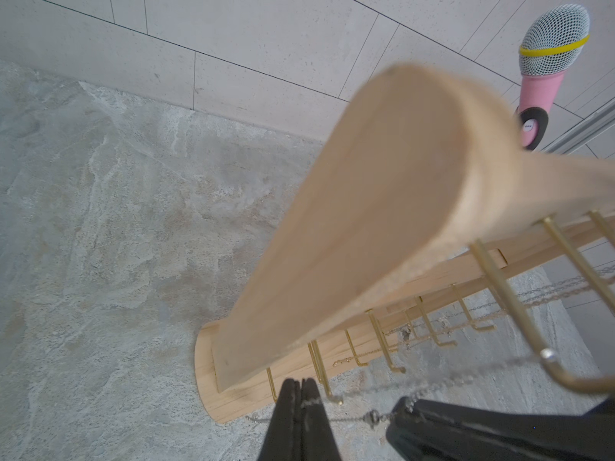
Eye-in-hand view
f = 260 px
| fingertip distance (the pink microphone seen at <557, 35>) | 36.1 cm. |
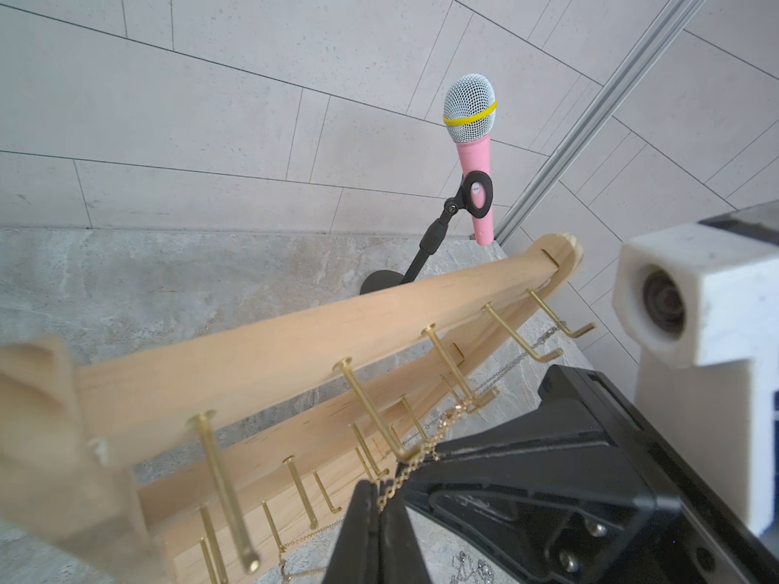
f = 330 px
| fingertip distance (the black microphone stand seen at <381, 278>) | 42.9 cm. |
